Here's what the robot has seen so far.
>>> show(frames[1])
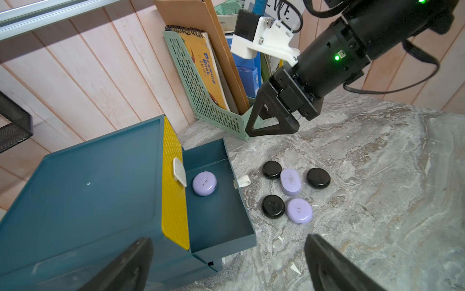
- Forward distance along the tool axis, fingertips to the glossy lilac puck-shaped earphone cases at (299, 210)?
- around 17.5 cm
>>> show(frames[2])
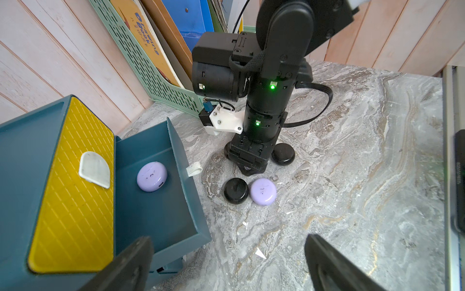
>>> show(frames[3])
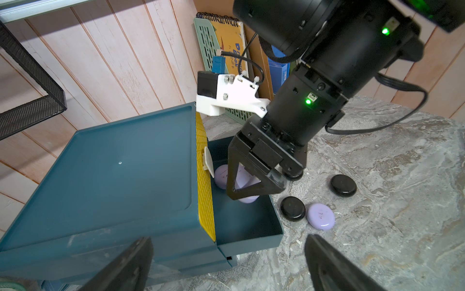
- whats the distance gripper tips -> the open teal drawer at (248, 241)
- around 12.6 cm
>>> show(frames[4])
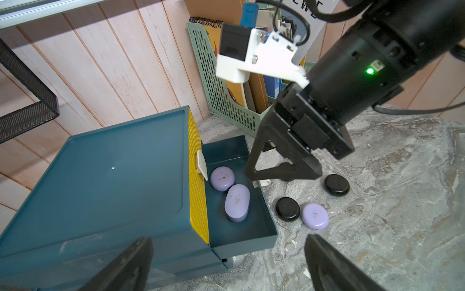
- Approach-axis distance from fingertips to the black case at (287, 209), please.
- around 18.2 cm
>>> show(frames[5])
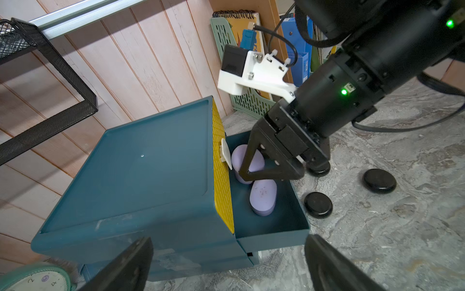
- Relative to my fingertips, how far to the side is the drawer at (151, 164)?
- left: 9.3 cm
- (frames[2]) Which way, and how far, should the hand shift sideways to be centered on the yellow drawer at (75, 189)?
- left: 14.0 cm
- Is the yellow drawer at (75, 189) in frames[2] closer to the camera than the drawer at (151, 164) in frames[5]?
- yes
